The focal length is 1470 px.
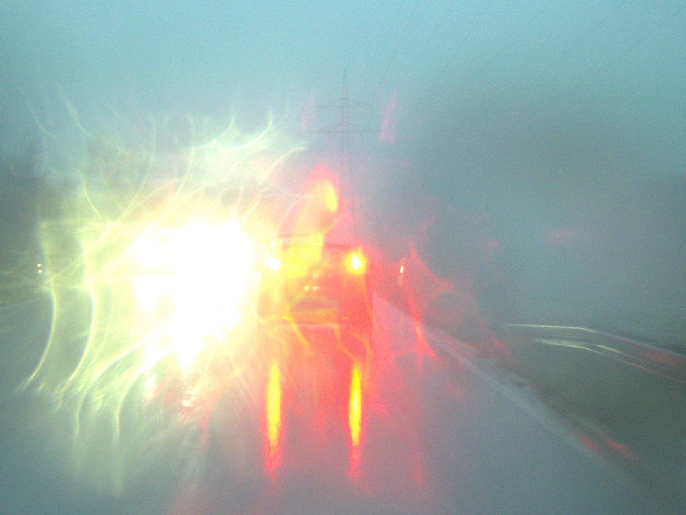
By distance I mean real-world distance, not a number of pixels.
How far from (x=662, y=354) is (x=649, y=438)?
1.81m

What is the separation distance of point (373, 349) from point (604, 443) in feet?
29.8

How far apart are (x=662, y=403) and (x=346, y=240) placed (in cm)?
883

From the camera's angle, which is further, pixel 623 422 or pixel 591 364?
pixel 591 364

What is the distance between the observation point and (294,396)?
20004mm

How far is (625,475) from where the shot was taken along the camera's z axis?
9602 millimetres

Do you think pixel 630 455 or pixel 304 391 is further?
pixel 304 391

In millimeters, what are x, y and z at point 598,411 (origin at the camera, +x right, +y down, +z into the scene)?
(2145, 1285, 12366)

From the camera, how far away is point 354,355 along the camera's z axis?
20.1m

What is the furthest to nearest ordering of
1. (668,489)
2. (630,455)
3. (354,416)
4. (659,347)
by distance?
(354,416) → (659,347) → (630,455) → (668,489)

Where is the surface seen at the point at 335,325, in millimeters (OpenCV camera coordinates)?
(-103, 916, 19959)

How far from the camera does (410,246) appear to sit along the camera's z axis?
126 feet

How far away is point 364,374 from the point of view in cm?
2012

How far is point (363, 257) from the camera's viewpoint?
20.3m

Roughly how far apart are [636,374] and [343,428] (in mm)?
7684

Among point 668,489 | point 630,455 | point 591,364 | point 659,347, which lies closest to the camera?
point 668,489

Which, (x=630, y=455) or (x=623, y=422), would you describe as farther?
(x=623, y=422)

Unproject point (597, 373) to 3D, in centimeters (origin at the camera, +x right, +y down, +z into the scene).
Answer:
(252, 114, 1458)

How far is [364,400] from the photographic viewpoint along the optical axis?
20.0 m

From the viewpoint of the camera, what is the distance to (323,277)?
20.0 m

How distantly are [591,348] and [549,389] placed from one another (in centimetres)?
73

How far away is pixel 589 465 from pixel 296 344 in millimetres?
10392

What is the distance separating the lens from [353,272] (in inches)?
787
